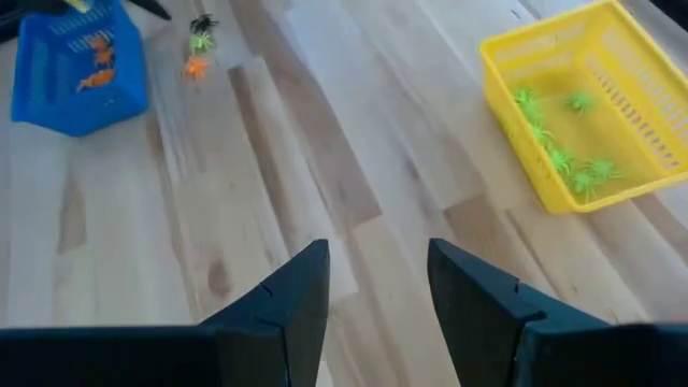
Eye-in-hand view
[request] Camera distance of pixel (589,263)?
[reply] Pixel (589,263) sits about 10.2 in away.
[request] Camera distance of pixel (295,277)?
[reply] Pixel (295,277) sits about 3.0 in away.
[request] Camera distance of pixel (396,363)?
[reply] Pixel (396,363) sits about 10.0 in away.
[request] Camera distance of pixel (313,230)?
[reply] Pixel (313,230) sits about 11.9 in away.
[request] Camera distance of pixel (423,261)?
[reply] Pixel (423,261) sits about 10.9 in away.
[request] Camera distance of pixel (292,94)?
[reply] Pixel (292,94) sits about 14.2 in away.
